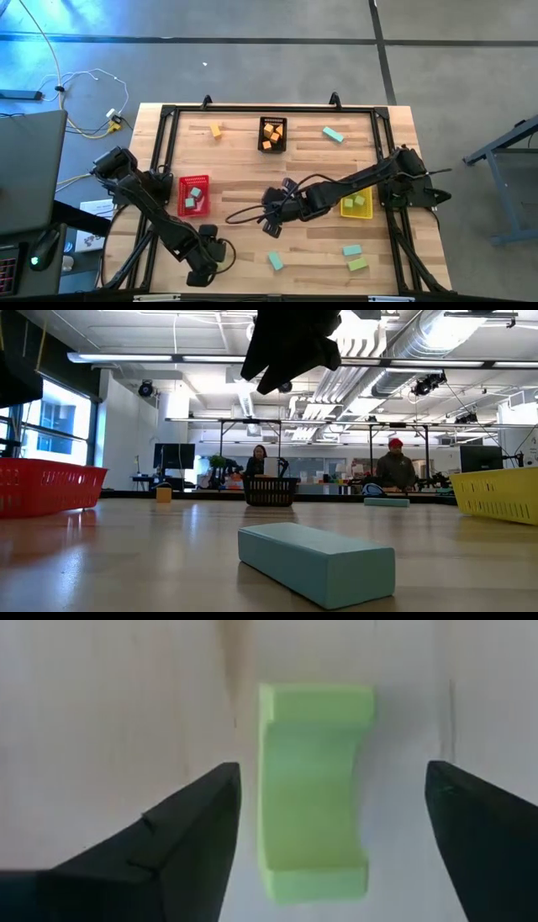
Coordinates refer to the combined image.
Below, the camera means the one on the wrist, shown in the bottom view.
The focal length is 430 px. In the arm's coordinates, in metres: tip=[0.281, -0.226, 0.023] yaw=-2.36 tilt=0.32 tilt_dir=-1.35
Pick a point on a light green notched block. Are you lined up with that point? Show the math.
Light green notched block: pixel (313, 789)
Going straight down, the gripper lands at: (319, 764)
Error right in the picture ~ -0.001 m
Error up in the picture ~ -0.009 m
Picture right, in the arm's axes = (cos(yaw), sin(yaw)) = (cos(-2.36), sin(-2.36)) = (-0.710, -0.704)
Picture up, in the arm's axes = (-sin(yaw), cos(yaw)) = (0.704, -0.710)
Move = error right * picture right + error up * picture up = -0.001 * (-0.710, -0.704) + (-0.009) * (0.704, -0.710) = (-0.006, 0.007) m
Goal = tip + move = (0.281, -0.226) + (-0.006, 0.007) = (0.275, -0.219) m
Length of the move = sqrt((-0.006)**2 + 0.007**2) = 0.009 m
Lined up (within 0.02 m)? 0.009 < 0.02, so yes
